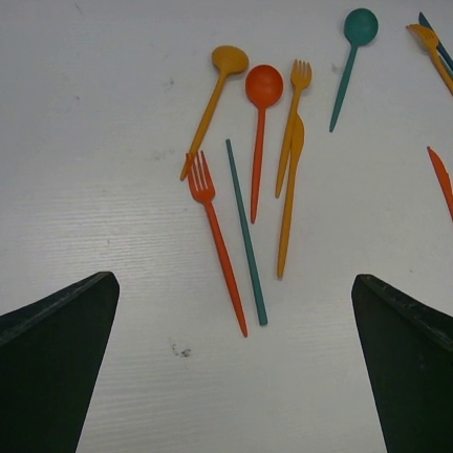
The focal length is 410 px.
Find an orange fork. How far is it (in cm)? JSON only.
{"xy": [201, 186], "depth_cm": 39.0}
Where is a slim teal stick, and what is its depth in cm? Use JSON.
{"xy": [231, 159], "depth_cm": 40.7}
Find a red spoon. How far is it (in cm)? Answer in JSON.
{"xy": [264, 86], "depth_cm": 42.7}
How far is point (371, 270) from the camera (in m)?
0.398
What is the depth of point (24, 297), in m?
0.334
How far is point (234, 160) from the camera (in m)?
0.407
